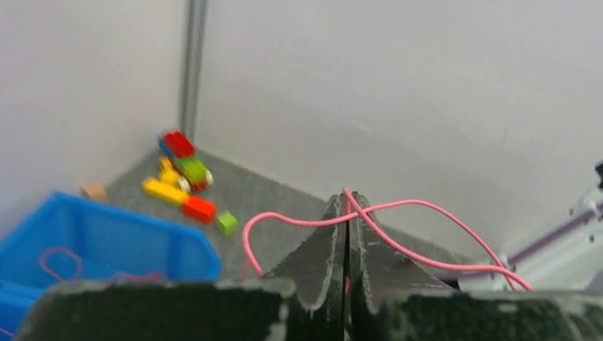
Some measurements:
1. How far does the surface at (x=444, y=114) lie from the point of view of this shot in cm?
Looks like 76.0 centimeters.
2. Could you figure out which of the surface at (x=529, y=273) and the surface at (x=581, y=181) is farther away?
The surface at (x=581, y=181) is more distant.
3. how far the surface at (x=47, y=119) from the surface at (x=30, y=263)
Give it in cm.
Approximately 19.1 centimeters.
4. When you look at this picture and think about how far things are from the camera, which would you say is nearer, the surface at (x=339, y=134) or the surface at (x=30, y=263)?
I'd say the surface at (x=30, y=263).
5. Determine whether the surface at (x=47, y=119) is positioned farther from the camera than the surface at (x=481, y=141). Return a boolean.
false
